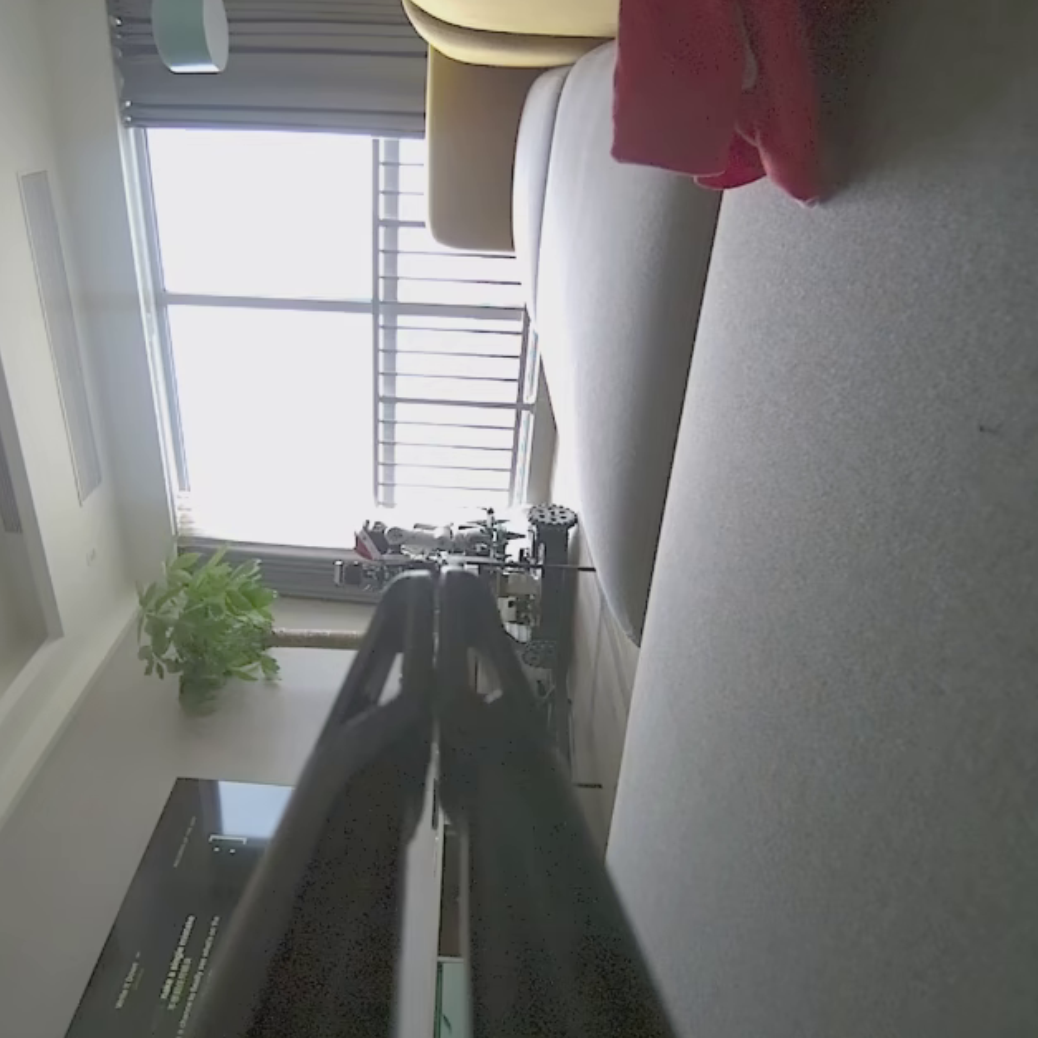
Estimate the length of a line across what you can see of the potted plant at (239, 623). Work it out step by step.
True size ≈ 69.0 cm
Opposite edges: (209, 554), (264, 678)
Apparent size = sqrt((264 - 209)^2 + (678 - 554)^2) = 136 px
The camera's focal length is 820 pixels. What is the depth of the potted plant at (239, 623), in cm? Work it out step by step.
Depth = focal length * true size / apparent size = 820 * 69.0 / 136 = 416.0 cm
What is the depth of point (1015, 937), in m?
0.166
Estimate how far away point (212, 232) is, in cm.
408.4
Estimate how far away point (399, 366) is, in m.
4.322
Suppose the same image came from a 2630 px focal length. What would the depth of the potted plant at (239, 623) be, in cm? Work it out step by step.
Depth = focal length * true size / apparent size = 2630 * 69.0 / 136 = 1334.3 cm
